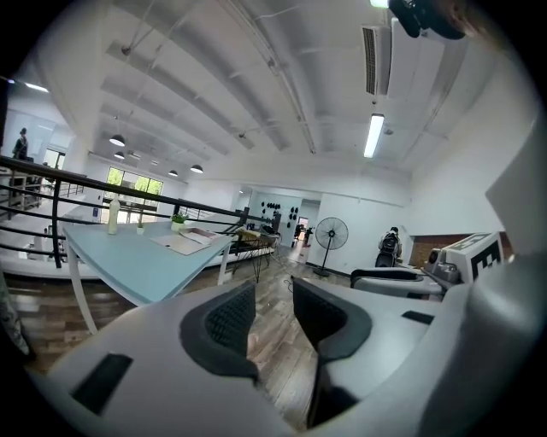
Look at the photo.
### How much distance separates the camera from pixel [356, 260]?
3.02 m

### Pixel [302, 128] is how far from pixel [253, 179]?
2.55 m

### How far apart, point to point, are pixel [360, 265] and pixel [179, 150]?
8.30 m

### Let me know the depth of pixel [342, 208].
3.37 m

